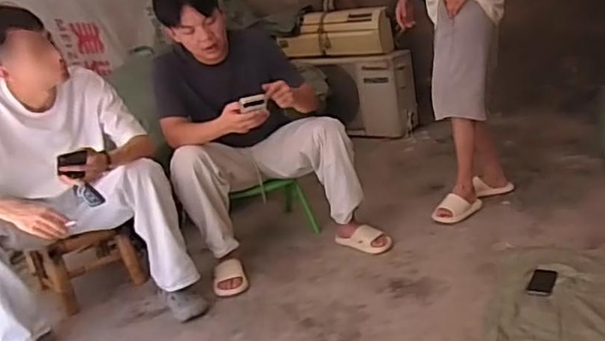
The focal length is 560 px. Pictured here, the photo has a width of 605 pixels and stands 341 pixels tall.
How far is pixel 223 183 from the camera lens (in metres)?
2.140

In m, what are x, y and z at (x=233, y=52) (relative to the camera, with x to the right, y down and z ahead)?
(-0.232, -0.439, 2.238)

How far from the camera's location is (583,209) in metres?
2.186

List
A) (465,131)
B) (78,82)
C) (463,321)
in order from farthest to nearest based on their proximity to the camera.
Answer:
1. (465,131)
2. (78,82)
3. (463,321)

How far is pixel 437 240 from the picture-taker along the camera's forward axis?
7.328ft

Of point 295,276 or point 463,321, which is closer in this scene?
point 463,321

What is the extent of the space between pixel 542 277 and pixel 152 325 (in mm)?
1329

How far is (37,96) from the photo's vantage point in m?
1.978

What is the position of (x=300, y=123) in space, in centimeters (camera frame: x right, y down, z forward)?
(1.0, -18.1, 226.4)

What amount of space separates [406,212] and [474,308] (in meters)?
0.941

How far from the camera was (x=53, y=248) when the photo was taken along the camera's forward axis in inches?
85.64

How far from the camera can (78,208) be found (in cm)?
208.8

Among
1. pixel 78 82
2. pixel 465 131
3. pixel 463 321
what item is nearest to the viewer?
pixel 463 321

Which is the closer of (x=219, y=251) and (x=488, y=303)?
(x=488, y=303)

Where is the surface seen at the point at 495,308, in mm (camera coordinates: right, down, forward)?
(579, 416, 1606)

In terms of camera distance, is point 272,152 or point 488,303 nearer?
point 488,303

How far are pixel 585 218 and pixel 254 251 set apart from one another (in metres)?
1.380

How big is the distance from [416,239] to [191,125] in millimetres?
965

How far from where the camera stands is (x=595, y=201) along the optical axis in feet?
7.192

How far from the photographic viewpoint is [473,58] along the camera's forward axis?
2.157 m

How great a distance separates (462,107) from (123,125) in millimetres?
1230

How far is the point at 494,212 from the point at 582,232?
0.445 meters

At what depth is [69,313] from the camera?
2.198m
